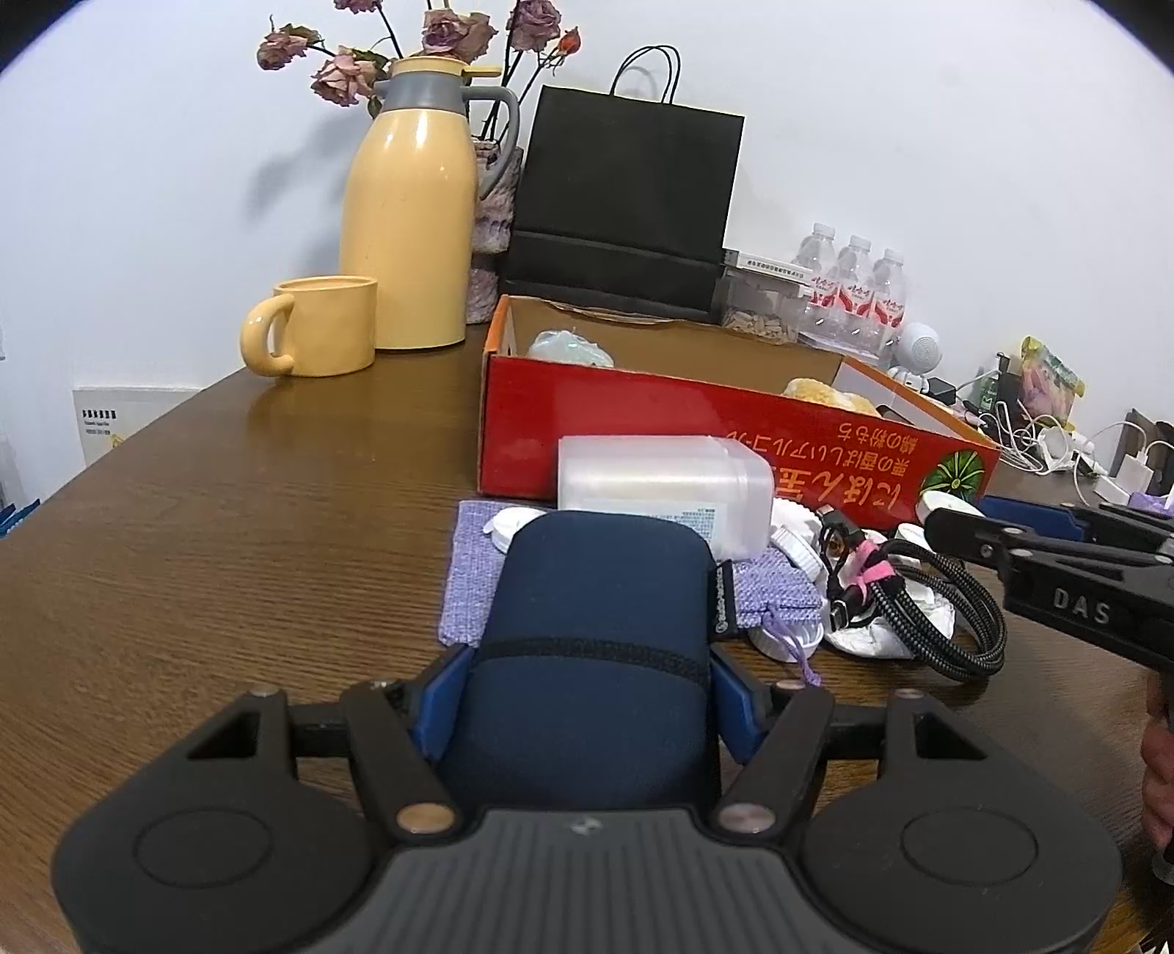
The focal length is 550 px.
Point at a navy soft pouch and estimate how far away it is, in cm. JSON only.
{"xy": [585, 704], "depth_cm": 11.6}
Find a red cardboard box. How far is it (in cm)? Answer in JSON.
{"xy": [731, 392], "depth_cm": 24.5}
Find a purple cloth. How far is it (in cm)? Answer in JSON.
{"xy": [768, 584], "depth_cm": 20.4}
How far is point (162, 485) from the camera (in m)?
0.231
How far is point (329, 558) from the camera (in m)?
0.207
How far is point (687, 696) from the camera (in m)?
0.121
